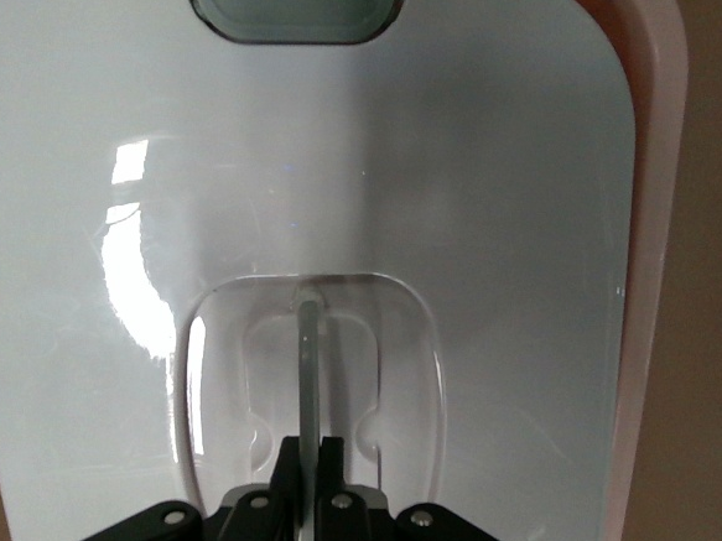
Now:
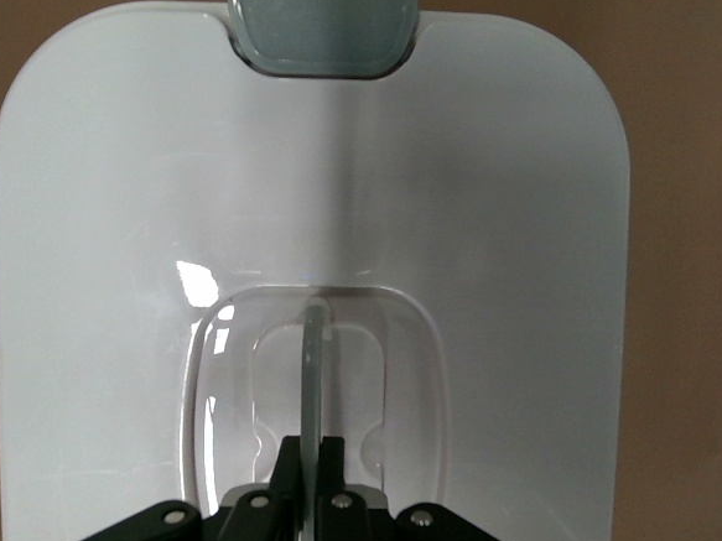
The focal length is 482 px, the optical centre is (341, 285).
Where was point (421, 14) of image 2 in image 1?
out of view
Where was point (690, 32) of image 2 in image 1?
out of view
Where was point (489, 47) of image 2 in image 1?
out of view
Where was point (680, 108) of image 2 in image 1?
out of view
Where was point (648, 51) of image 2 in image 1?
out of view
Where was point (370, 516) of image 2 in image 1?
on the gripper
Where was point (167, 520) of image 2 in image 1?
on the gripper
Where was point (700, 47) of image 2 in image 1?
out of view
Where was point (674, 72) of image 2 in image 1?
out of view
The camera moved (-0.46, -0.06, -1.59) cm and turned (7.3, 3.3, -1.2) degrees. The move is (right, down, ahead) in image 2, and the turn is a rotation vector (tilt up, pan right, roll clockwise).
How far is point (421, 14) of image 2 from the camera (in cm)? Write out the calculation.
Same point in image 1: out of view, so can't triangulate
Depth: about 18.3 cm
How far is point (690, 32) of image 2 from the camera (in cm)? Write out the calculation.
Same point in image 1: out of view, so can't triangulate
Depth: about 30.0 cm
